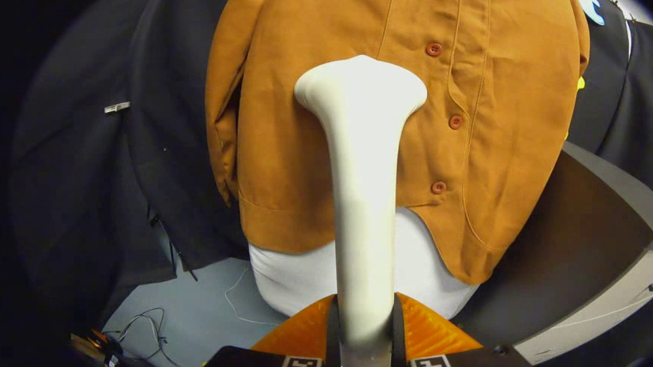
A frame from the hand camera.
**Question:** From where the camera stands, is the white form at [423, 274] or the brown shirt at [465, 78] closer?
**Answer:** The brown shirt is in front.

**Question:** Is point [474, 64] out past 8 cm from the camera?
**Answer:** yes

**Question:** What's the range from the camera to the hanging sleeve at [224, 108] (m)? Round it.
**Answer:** It's 0.26 m away.

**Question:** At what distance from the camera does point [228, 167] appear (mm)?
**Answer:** Approximately 310 mm.

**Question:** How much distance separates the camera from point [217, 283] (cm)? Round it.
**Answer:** It's about 118 cm away.

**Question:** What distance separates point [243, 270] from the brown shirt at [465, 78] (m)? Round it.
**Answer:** They're about 1.42 m apart.

